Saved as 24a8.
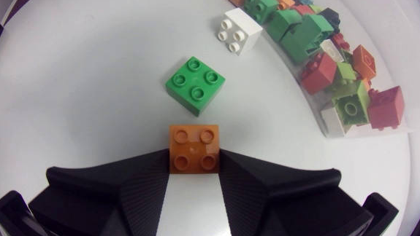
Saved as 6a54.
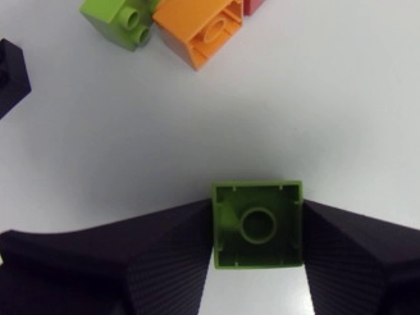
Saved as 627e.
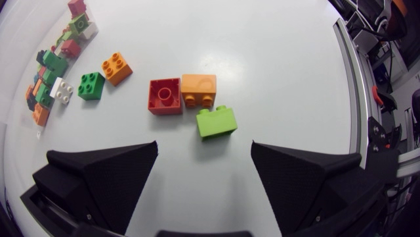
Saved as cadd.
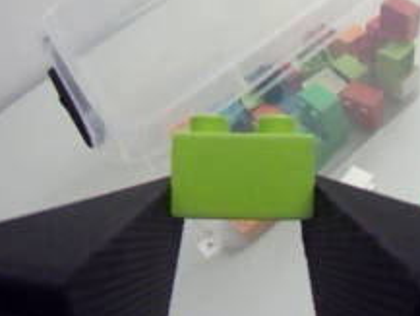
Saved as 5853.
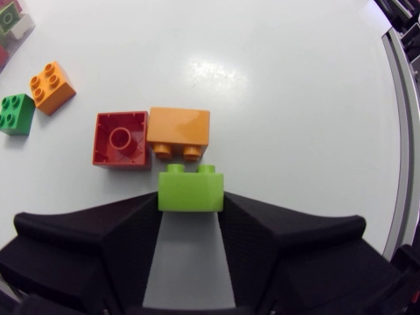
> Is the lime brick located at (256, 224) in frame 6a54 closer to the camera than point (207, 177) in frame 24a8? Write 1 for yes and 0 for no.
1
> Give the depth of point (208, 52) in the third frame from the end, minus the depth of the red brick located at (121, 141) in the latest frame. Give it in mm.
73 millimeters
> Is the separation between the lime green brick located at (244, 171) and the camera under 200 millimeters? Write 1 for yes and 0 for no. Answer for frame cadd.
1
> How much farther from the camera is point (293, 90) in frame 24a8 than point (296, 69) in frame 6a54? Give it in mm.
25 millimeters
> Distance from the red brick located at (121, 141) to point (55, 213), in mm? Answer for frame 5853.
78 millimeters
